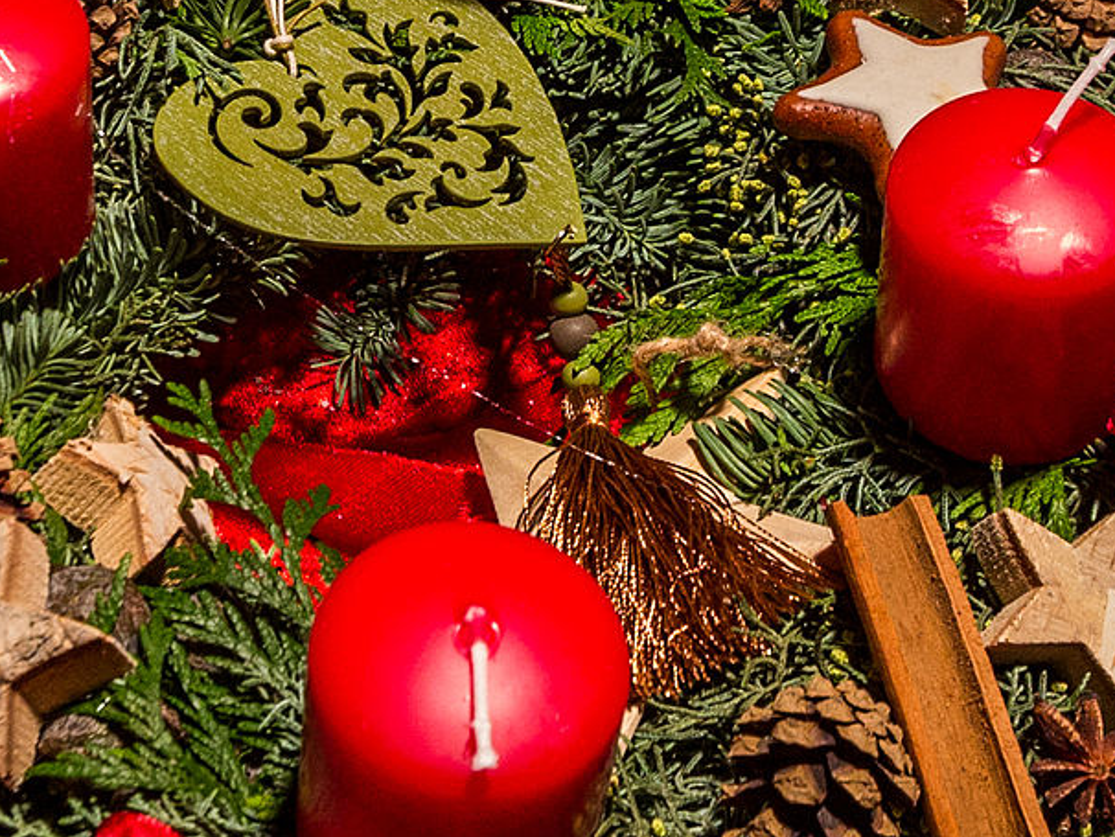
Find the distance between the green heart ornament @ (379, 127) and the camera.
roughly 54.0 centimetres
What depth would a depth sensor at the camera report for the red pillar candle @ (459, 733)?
roughly 40.3 centimetres
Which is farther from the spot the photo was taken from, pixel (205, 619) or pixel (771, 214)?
pixel (771, 214)
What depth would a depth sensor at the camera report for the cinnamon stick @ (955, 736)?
roughly 44.9 centimetres
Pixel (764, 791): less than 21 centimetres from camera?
no
